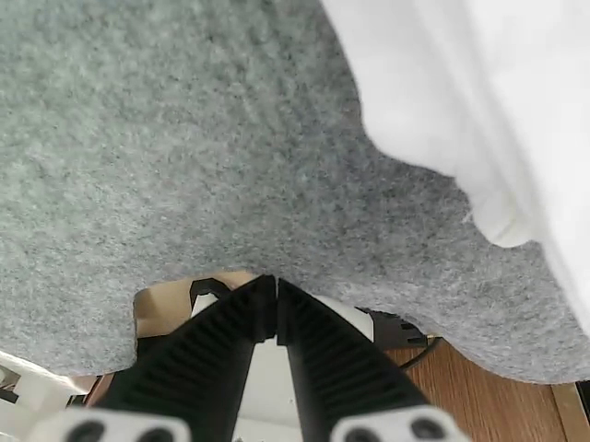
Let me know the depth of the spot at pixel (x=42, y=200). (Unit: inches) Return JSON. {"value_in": 7.5}
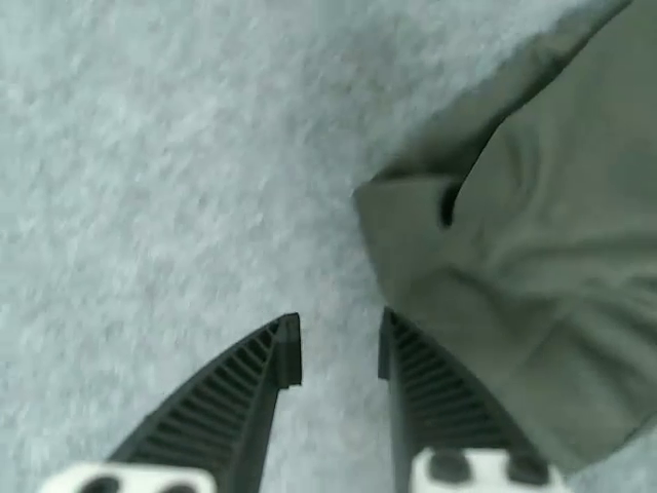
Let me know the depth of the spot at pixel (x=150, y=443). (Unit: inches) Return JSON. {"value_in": 3.3}
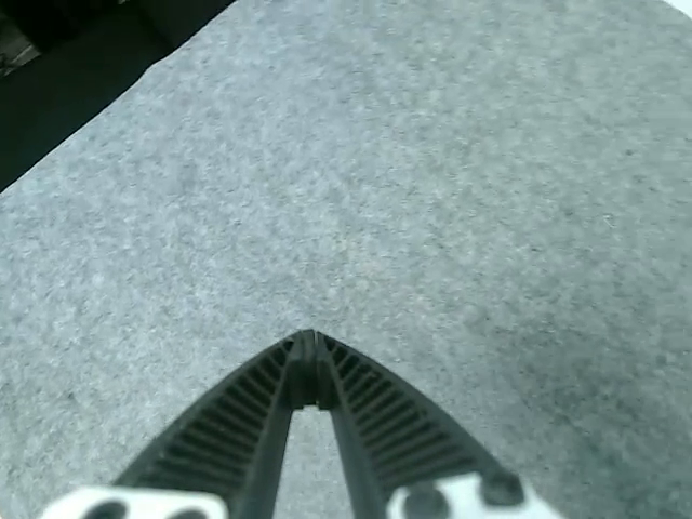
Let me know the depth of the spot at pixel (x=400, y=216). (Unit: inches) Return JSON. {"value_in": 13.5}
